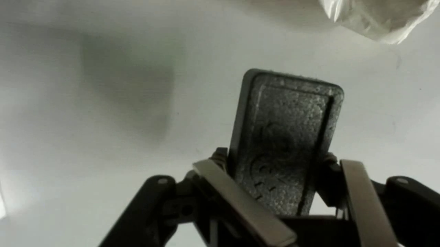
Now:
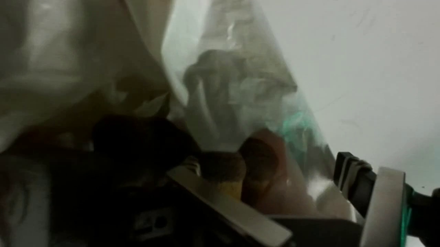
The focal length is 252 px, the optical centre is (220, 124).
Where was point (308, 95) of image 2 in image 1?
out of view
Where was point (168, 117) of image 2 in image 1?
out of view
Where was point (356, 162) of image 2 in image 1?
on the gripper
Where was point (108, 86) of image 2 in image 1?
out of view
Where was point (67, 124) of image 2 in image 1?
out of view
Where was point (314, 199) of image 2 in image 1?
out of view
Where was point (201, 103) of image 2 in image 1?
out of view
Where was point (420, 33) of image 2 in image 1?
out of view
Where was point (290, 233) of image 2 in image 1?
on the gripper
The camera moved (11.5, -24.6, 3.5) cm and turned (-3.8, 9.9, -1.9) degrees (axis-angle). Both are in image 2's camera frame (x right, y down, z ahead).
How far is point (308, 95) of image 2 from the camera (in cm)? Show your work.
Match in image 1: out of view, so can't triangulate
Estimated depth ≈ 16.4 cm
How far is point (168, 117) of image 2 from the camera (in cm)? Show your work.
Match in image 1: out of view, so can't triangulate
Estimated depth ≈ 16.3 cm
